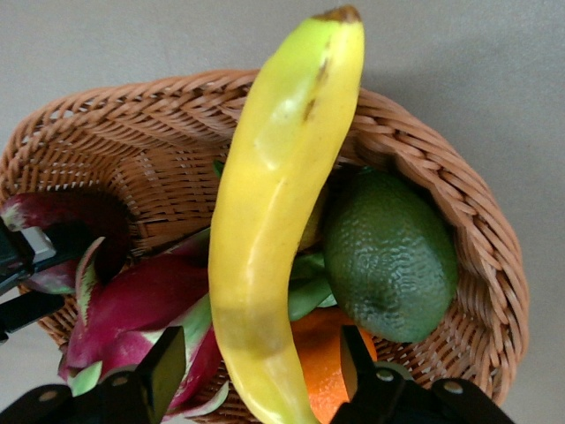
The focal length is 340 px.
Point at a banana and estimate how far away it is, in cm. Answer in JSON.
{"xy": [274, 222], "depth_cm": 13.4}
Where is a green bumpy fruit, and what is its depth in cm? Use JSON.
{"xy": [388, 256], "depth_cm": 15.0}
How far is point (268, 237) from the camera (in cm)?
13.7
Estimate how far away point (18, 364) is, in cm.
46.0
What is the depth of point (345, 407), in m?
0.09
